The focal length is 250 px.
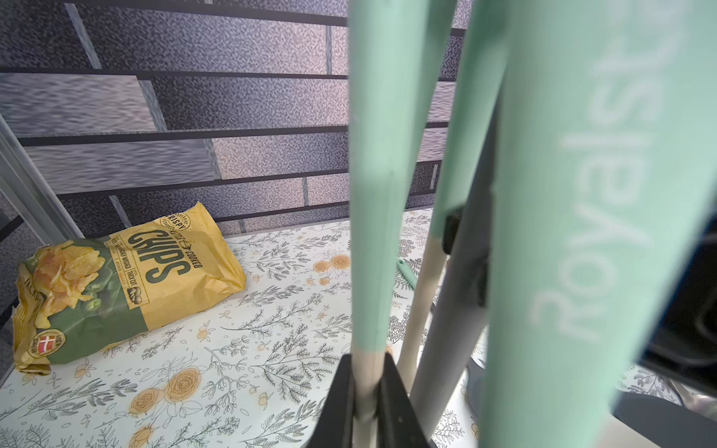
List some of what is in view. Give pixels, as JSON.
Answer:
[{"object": "mint-handled utensil", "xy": [378, 194]}]

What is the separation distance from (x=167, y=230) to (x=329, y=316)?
0.32 m

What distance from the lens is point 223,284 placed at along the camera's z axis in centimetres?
40.9

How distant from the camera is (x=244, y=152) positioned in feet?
1.66

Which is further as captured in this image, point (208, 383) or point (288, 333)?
point (288, 333)

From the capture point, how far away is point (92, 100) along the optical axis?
0.39 meters

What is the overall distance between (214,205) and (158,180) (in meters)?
0.10

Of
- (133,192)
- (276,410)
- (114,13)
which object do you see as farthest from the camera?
(133,192)

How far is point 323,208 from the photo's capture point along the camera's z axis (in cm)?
63.7

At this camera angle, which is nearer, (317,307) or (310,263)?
(317,307)

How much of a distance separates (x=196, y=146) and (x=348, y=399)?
53.7 cm

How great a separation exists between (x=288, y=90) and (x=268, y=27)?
9.3cm

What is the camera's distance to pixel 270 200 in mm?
577

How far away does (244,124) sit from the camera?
480mm

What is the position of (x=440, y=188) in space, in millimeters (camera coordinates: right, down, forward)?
(35, -14, 111)

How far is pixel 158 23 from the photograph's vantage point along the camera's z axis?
37.2cm

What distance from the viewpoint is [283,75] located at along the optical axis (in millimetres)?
460

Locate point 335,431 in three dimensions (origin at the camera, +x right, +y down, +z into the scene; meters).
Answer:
(-0.007, 0.049, 0.063)
